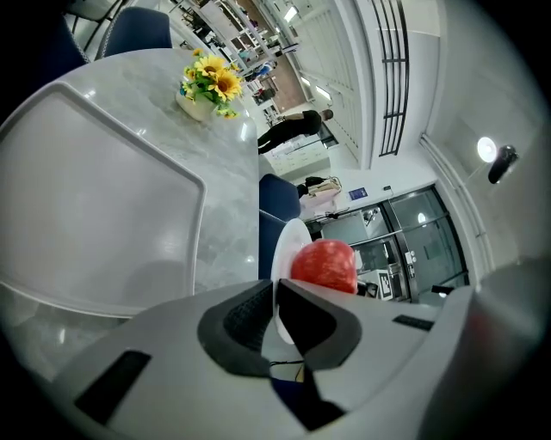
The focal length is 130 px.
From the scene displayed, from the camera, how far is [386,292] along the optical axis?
0.620 feet

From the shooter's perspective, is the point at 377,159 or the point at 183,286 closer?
the point at 183,286

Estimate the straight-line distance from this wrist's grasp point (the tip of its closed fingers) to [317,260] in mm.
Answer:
37

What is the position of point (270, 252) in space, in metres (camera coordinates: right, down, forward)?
(-0.016, 0.139, 0.500)

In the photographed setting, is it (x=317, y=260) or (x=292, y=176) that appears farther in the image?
(x=292, y=176)

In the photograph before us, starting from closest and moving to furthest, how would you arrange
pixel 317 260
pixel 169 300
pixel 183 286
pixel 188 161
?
pixel 317 260 < pixel 169 300 < pixel 183 286 < pixel 188 161

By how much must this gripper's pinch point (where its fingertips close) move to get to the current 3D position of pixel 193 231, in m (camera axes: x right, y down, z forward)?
(-0.160, -0.026, 0.111)

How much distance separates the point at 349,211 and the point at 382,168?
1.669 metres

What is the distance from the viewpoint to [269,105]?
441.6cm

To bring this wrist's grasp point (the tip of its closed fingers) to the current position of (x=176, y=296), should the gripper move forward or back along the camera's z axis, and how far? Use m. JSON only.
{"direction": "forward", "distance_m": 0.052}

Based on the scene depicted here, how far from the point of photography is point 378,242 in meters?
2.716

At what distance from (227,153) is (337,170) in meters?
3.921

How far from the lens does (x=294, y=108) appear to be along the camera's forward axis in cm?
470.1

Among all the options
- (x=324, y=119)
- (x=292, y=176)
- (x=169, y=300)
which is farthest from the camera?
(x=292, y=176)

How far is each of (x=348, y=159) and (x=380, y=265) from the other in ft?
10.230

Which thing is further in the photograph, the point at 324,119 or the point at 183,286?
the point at 324,119

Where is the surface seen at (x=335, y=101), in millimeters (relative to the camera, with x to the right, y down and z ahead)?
(1771, -3380, 2864)

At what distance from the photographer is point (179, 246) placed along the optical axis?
0.636 feet

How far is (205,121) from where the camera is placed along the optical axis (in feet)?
1.123

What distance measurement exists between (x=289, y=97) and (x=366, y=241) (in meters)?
6.033

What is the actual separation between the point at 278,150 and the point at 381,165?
336.1cm

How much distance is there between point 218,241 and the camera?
29.1cm

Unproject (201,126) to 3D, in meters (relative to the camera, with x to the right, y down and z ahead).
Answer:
(-0.225, -0.280, 0.325)

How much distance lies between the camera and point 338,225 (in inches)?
127.49

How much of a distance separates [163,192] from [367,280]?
0.415 metres

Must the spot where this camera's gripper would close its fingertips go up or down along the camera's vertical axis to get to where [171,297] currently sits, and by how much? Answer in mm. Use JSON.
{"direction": "down", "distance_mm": 74}

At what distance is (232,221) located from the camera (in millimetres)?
358
